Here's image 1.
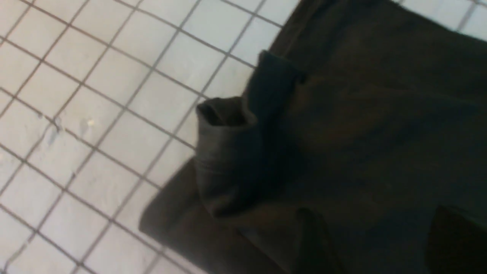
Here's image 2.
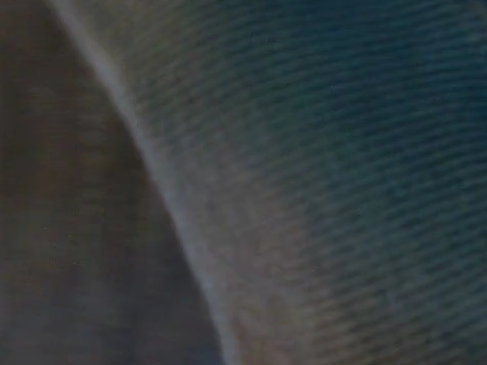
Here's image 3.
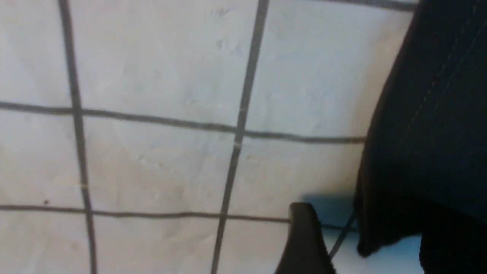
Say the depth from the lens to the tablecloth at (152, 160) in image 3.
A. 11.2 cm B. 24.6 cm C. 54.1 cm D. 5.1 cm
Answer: A. 11.2 cm
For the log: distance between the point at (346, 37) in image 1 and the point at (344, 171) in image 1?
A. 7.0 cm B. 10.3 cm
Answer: B. 10.3 cm
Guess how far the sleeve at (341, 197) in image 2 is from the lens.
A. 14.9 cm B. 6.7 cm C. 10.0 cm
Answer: C. 10.0 cm
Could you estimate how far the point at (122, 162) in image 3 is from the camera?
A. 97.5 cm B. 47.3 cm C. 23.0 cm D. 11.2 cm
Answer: D. 11.2 cm
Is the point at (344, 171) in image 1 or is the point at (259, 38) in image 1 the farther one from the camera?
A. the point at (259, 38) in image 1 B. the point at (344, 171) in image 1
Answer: A. the point at (259, 38) in image 1
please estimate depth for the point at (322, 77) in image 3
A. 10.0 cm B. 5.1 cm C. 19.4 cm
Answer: A. 10.0 cm
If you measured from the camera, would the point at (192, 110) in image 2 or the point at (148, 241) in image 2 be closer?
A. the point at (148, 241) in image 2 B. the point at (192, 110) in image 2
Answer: B. the point at (192, 110) in image 2
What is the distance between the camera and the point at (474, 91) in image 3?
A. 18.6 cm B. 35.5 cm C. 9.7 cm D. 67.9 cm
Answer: C. 9.7 cm
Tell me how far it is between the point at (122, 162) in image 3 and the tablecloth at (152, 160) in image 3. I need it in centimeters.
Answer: 1.0 cm
